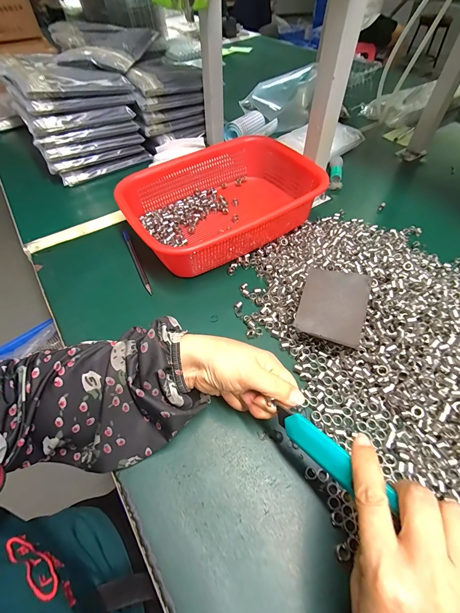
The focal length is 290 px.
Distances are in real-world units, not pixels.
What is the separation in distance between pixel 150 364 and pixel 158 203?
0.34 meters

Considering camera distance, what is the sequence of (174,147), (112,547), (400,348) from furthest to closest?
(174,147) → (112,547) → (400,348)

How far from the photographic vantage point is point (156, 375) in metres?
0.25

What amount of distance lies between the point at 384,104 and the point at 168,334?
32.51 inches

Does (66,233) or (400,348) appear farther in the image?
(66,233)

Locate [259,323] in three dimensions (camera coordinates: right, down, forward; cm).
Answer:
(3.7, 2.2, 36.8)

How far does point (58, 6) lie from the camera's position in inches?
76.30

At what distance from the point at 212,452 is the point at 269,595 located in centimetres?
10.8

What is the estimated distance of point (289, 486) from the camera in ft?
0.86

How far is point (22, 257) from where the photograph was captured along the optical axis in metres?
1.86

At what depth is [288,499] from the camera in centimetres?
25.6

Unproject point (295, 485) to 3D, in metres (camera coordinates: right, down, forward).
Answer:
(0.059, 0.160, 0.263)

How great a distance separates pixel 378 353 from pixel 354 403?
6.0 centimetres

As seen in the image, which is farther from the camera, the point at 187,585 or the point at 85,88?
the point at 85,88

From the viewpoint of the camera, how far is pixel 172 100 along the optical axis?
1.953ft

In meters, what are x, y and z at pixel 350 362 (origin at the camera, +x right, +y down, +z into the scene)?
(0.134, 0.063, 0.328)

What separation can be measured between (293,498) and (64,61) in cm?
82.7

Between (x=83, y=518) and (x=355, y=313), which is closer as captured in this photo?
(x=355, y=313)

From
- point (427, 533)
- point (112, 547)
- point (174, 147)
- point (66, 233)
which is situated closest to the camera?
point (427, 533)

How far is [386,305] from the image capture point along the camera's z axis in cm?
33.3

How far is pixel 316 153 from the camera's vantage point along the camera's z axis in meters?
0.46

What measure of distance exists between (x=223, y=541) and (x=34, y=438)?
0.19m

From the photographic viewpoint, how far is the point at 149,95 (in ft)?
1.85
